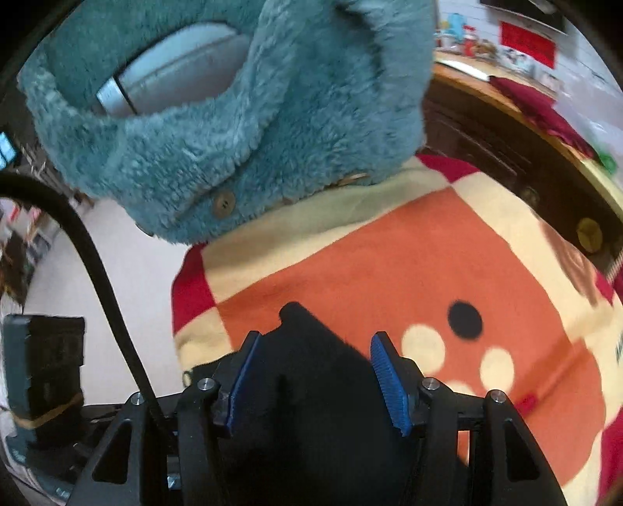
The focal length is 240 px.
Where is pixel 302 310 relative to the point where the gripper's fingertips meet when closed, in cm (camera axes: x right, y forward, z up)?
(-0.9, 3.8, 1.3)

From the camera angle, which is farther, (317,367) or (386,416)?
(317,367)

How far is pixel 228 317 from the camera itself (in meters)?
0.191

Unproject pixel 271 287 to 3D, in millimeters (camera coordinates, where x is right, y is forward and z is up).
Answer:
(-35, 195, -10)

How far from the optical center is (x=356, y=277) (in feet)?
0.609

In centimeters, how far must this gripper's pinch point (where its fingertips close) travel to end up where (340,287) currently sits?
6.5

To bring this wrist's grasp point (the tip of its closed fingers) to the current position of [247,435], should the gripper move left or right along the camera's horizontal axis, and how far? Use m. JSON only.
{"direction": "left", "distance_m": 0.043}

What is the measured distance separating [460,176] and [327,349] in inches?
9.07

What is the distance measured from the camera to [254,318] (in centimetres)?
18.8

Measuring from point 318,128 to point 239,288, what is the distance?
0.484 feet

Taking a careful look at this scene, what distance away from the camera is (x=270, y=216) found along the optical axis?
216mm

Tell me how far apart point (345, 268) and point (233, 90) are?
0.179 metres

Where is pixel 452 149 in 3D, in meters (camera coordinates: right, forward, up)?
(0.450, 0.602, 0.408)

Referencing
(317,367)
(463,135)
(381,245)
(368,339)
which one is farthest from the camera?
(463,135)

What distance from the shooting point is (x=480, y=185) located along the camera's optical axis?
0.673 ft

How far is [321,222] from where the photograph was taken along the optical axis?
21.5 centimetres

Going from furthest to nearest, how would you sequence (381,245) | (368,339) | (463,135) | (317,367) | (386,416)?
(463,135)
(381,245)
(368,339)
(317,367)
(386,416)

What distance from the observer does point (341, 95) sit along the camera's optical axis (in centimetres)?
14.8

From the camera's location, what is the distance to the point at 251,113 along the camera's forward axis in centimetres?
14.3

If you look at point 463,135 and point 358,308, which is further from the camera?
point 463,135

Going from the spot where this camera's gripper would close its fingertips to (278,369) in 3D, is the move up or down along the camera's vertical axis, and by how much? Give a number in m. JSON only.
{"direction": "down", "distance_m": 0.021}

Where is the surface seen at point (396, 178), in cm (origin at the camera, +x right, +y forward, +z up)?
(8.5, 22.3, 10.1)

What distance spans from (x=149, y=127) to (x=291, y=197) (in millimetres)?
138

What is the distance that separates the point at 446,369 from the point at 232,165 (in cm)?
21.5

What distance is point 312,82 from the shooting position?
0.472ft

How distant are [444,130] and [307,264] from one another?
74.1 centimetres
